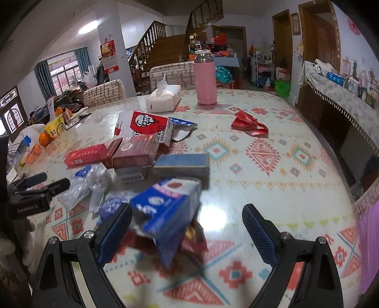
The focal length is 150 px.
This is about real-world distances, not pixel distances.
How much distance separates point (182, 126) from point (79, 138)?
1.328 ft

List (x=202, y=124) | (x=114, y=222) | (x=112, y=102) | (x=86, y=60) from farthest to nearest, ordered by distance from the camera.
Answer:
(x=86, y=60) → (x=112, y=102) → (x=202, y=124) → (x=114, y=222)

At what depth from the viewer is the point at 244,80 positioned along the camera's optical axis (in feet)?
11.34

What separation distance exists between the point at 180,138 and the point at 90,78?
10.876 ft

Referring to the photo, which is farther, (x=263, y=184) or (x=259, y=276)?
(x=263, y=184)

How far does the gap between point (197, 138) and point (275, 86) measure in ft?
9.63

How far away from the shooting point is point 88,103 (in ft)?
2.68

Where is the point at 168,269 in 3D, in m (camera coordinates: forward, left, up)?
(0.134, 0.021, -0.122)

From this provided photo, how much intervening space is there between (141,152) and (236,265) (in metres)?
0.20

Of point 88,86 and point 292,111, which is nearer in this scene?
point 292,111

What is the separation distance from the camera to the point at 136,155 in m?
0.20

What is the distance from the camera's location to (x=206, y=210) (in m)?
0.19

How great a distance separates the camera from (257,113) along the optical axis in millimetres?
376

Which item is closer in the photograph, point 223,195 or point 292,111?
point 223,195

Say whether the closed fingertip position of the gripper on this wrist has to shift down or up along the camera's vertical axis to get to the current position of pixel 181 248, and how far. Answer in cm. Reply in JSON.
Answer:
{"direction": "down", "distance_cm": 6.5}

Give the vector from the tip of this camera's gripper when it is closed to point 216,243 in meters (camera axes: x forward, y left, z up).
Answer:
(0.023, -0.033, -0.059)

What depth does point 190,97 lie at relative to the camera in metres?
0.53

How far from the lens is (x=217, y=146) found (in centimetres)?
28.5

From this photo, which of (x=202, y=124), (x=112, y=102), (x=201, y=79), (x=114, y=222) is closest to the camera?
(x=114, y=222)

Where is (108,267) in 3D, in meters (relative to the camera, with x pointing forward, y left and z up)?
(0.134, 0.104, -0.137)

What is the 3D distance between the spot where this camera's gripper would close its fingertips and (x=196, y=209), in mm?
68

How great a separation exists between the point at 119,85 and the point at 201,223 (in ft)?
2.91

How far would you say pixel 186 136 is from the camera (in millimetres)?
317

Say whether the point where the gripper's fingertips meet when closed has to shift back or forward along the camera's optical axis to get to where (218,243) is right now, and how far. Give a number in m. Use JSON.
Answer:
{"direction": "forward", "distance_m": 0.023}

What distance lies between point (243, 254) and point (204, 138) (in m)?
0.24

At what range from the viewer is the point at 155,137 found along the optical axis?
23.4cm

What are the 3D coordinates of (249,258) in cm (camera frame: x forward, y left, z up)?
(13.0, -7.2, -11.0)
